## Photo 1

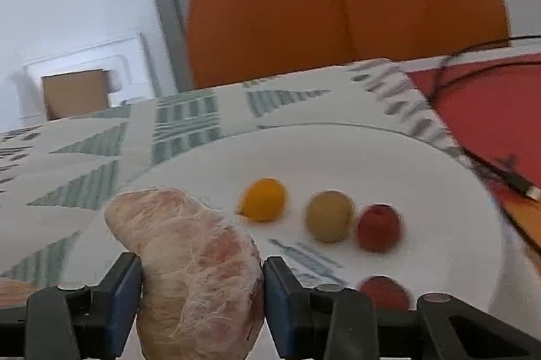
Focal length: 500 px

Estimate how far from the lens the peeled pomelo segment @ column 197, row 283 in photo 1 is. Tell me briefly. About 12.2 centimetres from the camera.
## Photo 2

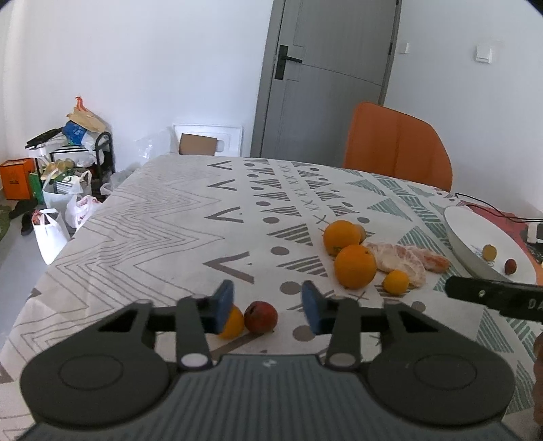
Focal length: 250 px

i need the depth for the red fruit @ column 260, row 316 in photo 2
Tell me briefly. Estimated at 16.5 centimetres.
